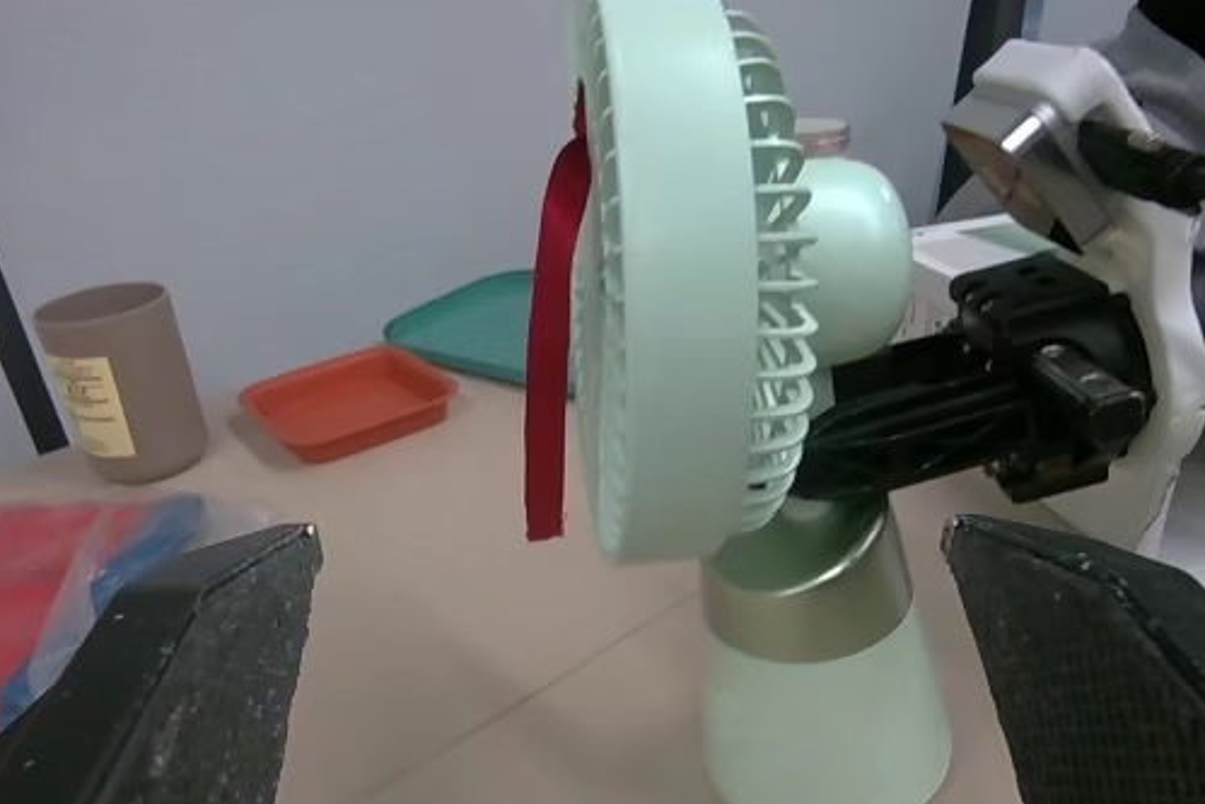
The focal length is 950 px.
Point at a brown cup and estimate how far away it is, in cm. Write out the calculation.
Location: (112, 336)
Edges: (66, 400), (189, 365)
Span in pixels = sqrt((189 - 66)^2 + (400 - 365)^2) = 128 px
True span ≈ 6.5 cm
Distance from the camera = focal length * true span / span in pixels = 950 * 6.5 / 128 = 48.2 cm
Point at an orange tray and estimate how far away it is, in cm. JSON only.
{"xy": [385, 409], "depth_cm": 57.9}
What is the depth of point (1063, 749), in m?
0.08
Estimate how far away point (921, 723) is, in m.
0.29
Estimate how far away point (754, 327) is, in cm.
17.1
